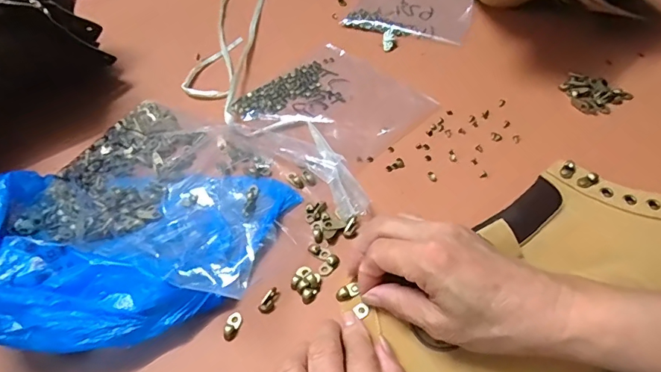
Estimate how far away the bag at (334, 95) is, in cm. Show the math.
Opposite edges: (232, 113), (437, 103)
True size ≈ 19.7 cm
Size in the image = √((437 - 232)² + (113 - 103)²) = 205 px
Focal length ≈ 450 px
Depth = focal length · true size / size in the image = 450 · 19.7 / 205 = 43.2 cm
